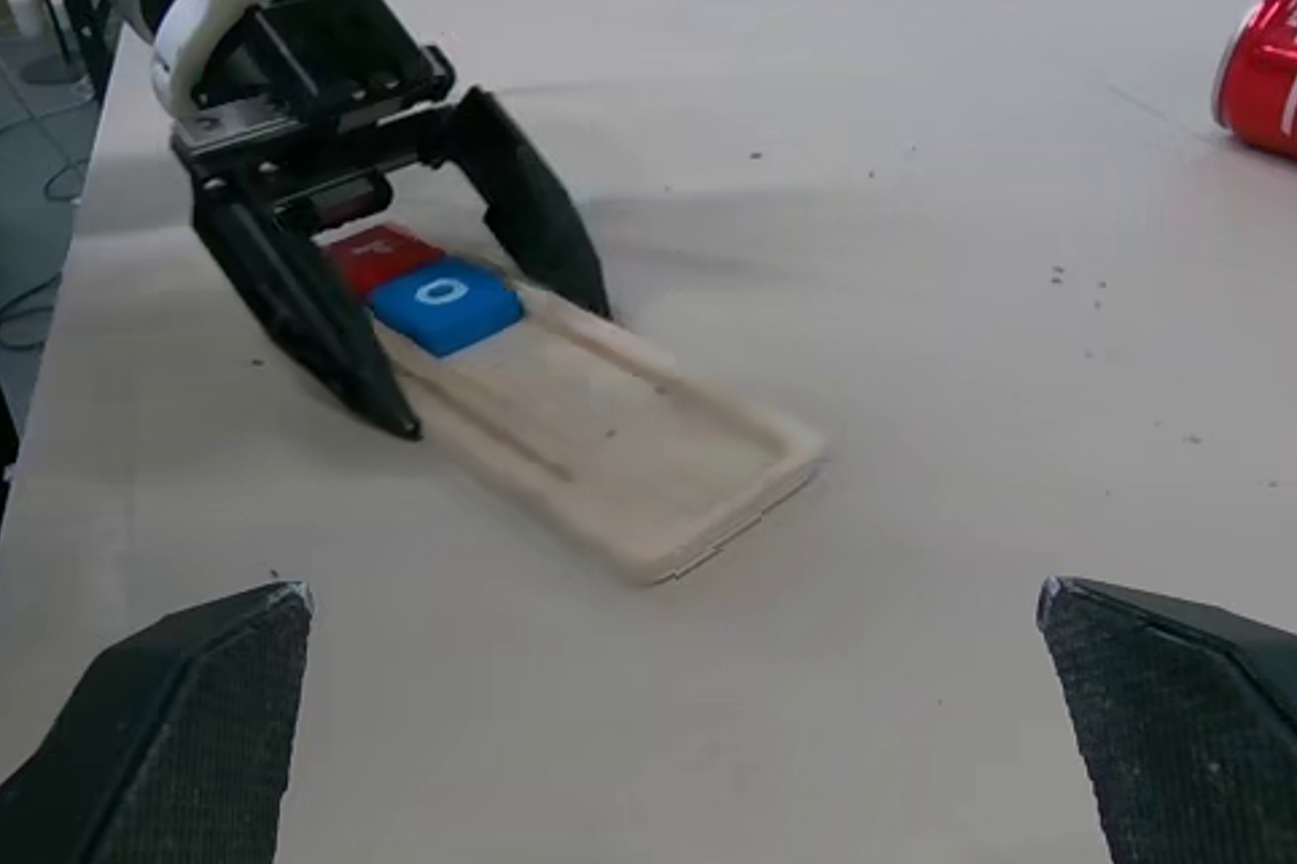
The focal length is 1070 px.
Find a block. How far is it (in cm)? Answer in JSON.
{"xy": [448, 305], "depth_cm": 27.6}
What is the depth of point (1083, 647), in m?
0.095
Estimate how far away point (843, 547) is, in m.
0.208
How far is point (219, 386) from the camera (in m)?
0.265
